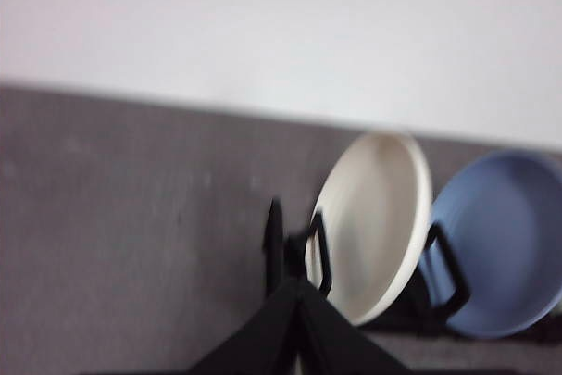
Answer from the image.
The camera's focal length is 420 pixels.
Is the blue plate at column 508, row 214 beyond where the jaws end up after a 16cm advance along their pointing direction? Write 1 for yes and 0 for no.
1
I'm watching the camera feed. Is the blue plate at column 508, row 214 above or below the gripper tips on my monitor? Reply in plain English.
The blue plate at column 508, row 214 appears above the gripper tips in the picture.
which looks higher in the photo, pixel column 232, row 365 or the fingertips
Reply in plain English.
The fingertips are higher in the photo.
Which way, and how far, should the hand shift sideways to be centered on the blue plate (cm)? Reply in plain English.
Relative to the jaws, the side-to-side position of the blue plate is 22.8cm right.
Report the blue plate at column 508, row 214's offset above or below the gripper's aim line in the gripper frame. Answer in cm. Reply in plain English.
The up/down offset of the blue plate at column 508, row 214 from the tool axis, in gripper coordinates, is 9.8cm down.
